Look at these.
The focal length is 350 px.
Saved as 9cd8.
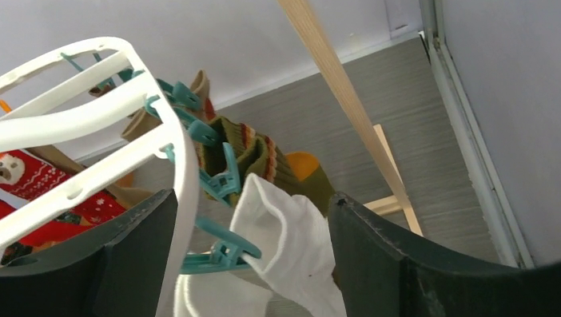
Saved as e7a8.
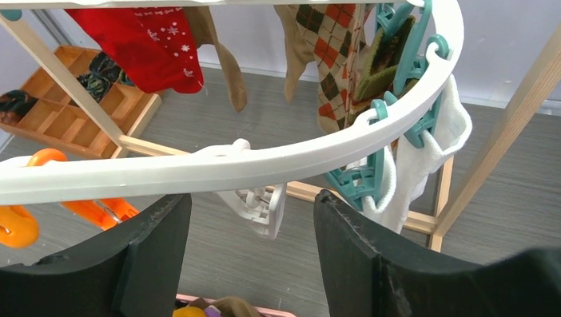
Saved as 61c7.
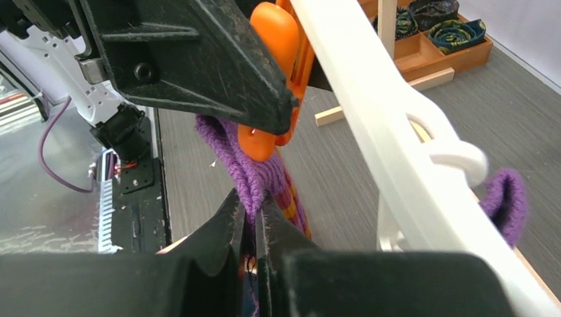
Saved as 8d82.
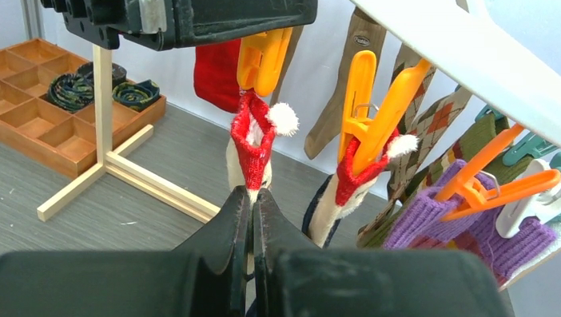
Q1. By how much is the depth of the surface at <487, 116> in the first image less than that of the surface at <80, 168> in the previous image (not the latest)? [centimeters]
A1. 24.9 centimetres

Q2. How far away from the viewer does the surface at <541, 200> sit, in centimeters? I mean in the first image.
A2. ~36.0 centimetres

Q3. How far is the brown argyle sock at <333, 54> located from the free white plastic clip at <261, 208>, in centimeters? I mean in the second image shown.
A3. ~36.0 centimetres

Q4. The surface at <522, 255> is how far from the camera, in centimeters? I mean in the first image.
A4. ~45.0 centimetres

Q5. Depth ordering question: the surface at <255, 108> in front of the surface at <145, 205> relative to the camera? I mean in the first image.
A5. No

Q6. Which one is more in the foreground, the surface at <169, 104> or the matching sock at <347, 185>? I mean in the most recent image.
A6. The matching sock at <347, 185>

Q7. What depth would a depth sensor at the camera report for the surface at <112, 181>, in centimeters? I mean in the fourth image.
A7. ~58.0 centimetres

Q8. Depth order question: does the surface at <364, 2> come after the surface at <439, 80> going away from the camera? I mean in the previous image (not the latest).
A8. Yes

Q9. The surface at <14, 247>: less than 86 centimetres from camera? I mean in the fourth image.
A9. Yes

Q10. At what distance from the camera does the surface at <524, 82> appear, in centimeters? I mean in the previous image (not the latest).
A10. ~64.2 centimetres

